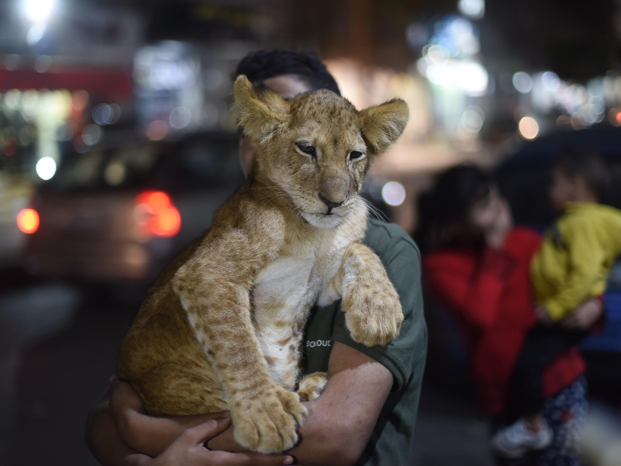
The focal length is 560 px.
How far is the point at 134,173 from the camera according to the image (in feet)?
22.1

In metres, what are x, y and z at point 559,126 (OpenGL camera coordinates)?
(6.85, 2.92, -15.29)

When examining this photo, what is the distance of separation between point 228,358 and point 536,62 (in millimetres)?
37917

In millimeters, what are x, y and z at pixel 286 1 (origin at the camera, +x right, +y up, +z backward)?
(-871, 8594, -20679)

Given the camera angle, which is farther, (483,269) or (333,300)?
(483,269)

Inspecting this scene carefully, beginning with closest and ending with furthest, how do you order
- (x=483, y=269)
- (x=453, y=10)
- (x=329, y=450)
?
(x=329, y=450) < (x=483, y=269) < (x=453, y=10)

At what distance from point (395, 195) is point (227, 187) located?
508 centimetres

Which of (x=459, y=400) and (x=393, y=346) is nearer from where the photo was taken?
(x=393, y=346)

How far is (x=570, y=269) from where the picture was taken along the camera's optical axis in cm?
318

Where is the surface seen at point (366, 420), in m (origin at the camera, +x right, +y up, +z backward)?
(0.15, -0.50, -1.48)

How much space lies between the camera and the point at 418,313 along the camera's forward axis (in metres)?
1.70

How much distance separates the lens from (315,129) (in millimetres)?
1647

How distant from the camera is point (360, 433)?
146 cm

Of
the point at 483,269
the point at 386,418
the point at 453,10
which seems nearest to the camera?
the point at 386,418

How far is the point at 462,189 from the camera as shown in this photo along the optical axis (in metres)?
3.35

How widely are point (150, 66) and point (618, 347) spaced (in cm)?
2017

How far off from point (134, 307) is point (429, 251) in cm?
478

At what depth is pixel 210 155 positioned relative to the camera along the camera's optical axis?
23.3ft

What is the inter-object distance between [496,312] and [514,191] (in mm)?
1940

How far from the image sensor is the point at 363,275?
160 centimetres

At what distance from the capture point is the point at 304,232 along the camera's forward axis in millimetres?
1682

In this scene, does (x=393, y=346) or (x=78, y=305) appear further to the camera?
(x=78, y=305)

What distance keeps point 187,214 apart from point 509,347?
170 inches
